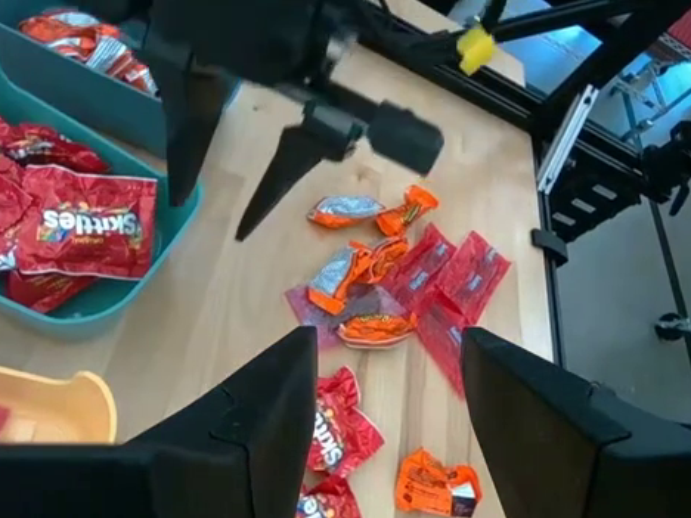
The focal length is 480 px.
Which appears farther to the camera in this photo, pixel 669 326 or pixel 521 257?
pixel 669 326

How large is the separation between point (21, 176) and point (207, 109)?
15.2 cm

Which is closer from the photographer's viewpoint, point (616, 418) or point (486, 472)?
point (616, 418)

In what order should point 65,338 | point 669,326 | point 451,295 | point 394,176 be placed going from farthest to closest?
point 669,326, point 394,176, point 451,295, point 65,338

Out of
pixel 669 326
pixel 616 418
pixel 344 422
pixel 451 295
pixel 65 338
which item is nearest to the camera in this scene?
pixel 616 418

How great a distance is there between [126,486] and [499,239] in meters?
0.58

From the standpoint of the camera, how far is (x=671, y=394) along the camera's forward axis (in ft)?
6.78

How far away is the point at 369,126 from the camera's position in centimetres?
20.8

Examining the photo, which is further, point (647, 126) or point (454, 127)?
point (647, 126)

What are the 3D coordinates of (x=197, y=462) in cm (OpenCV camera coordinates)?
(-1.4, 1.9, 4.5)

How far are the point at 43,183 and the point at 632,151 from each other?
85.3 cm

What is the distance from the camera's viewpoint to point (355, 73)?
604mm

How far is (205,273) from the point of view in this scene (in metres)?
0.40

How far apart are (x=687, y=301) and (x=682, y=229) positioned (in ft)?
1.89

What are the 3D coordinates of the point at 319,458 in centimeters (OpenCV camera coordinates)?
(-1.9, 14.8, 35.3)

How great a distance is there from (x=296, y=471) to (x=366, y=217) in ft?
1.34

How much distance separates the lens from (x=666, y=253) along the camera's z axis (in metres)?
2.61

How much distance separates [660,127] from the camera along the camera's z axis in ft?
10.67

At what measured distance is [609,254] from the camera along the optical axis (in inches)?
92.82

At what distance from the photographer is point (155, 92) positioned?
415 millimetres

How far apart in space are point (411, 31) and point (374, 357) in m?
0.48

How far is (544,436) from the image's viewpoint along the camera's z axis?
0.07 metres

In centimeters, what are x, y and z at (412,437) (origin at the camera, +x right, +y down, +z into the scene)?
(5.8, 15.3, 40.6)
